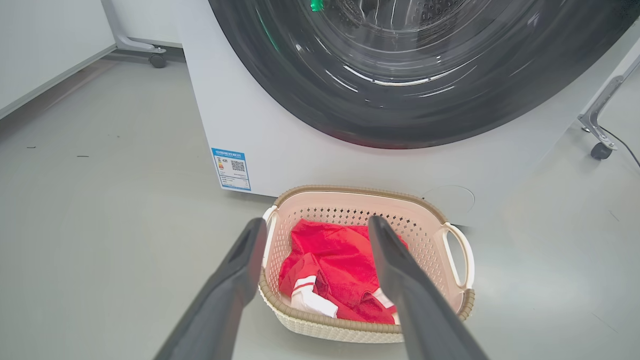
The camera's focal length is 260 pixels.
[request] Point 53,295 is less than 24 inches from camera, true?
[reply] Yes.
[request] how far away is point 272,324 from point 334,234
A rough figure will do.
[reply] 7 inches.
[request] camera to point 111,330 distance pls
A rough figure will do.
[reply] 13 inches.
